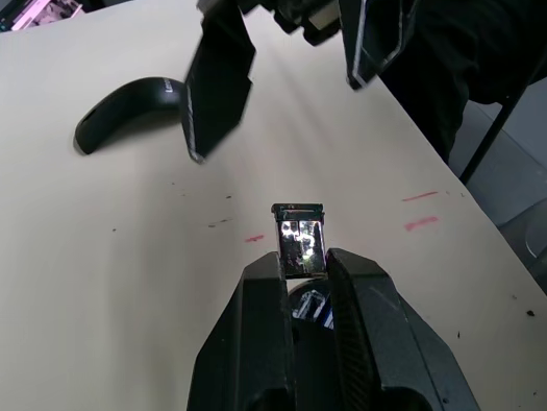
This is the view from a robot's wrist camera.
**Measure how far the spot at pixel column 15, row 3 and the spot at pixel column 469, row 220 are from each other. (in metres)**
1.101m

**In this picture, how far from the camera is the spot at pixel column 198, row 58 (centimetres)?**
17.6cm

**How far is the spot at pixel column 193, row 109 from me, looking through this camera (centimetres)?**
16.7cm

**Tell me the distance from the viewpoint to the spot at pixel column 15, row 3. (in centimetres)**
93.9cm

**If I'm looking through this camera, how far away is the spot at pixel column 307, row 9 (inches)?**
6.6in

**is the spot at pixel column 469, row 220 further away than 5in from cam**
Yes

